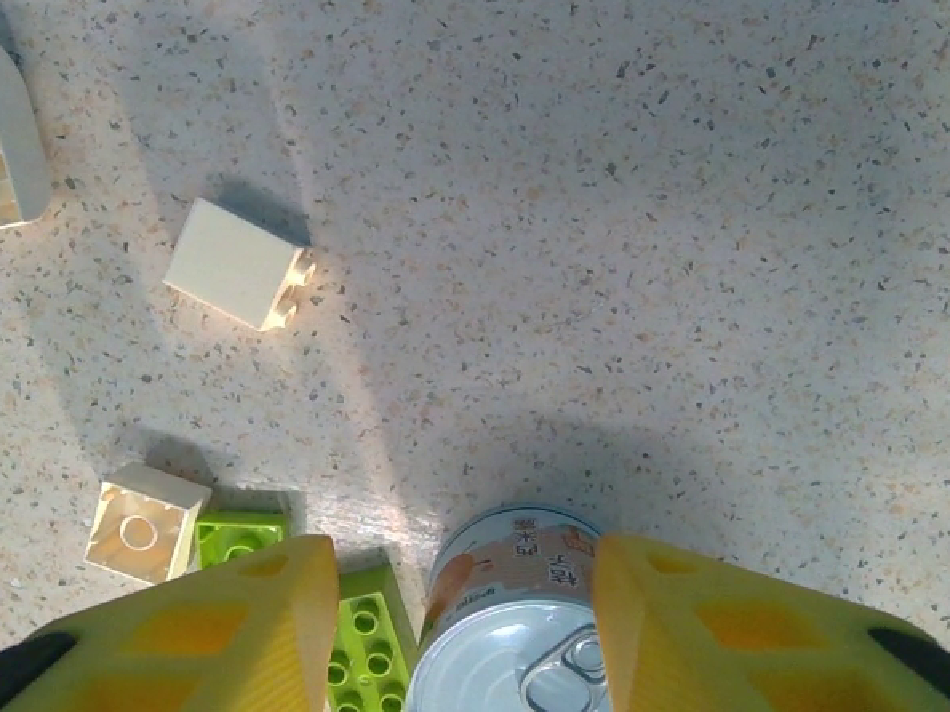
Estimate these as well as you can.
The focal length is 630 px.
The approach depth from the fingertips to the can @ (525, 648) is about 5 centimetres.
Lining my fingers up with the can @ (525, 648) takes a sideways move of 2 centimetres right.
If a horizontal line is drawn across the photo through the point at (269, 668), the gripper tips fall above it.
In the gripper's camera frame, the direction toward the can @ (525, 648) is down.
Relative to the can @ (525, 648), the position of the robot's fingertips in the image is higher.
